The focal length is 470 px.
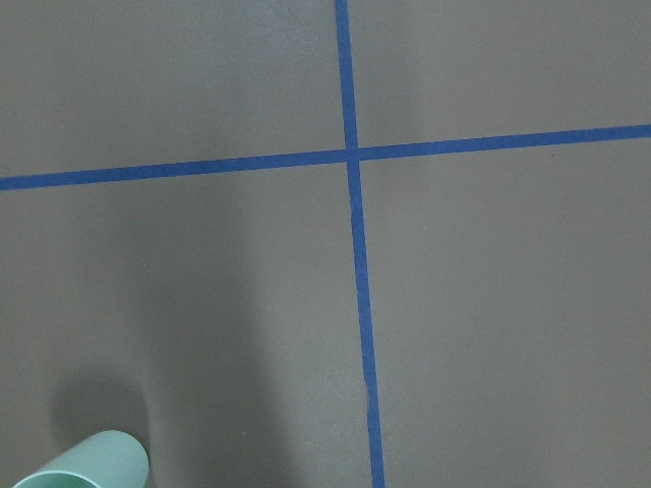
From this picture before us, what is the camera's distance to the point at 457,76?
0.37 m

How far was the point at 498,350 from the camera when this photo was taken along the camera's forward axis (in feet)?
1.24

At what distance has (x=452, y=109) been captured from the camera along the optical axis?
36.9 cm

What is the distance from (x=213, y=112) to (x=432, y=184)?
0.18m

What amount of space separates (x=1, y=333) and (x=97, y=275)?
3.50 inches

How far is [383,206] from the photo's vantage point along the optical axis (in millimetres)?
371

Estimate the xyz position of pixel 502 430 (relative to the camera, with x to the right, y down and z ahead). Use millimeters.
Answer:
(144, 153, 381)

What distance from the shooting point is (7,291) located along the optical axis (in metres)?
0.37

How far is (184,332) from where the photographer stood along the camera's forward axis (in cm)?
37.1

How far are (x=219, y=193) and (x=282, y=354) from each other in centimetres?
13.7

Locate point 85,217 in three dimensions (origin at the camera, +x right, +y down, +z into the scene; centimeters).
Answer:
(-18.7, -2.0, 36.6)

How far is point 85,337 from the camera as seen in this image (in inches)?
14.54

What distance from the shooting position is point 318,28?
14.34 inches

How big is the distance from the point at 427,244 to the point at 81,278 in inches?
10.77

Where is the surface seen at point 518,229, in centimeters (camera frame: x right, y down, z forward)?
(15.4, -1.0, 37.4)

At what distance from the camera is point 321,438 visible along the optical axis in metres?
0.38

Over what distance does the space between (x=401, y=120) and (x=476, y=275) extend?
5.38 inches

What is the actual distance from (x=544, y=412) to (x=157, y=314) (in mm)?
322
